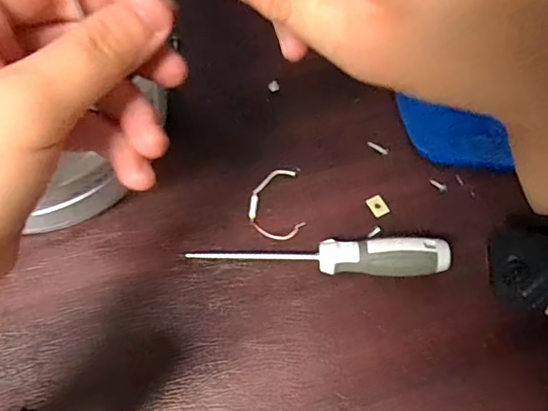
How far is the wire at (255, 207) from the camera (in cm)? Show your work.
Edges: (277, 169), (278, 241)
Physical size parallel to the image plane ≈ 5.4 cm
Size in the image = sqrt((278 - 277)^2 + (241 - 169)^2) = 72 px
Focal length ≈ 490 px
Distance = focal length * physical size / size in the image = 490 * 5.4 / 72 = 36.8 cm
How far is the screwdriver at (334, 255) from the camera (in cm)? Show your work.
Edges: (185, 256), (452, 258)
Physical size parallel to the image plane ≈ 18.4 cm
Size in the image = sqrt((452 - 185)^2 + (258 - 256)^2) = 267 px
Distance = focal length * physical size / size in the image = 490 * 18.4 / 267 = 33.8 cm
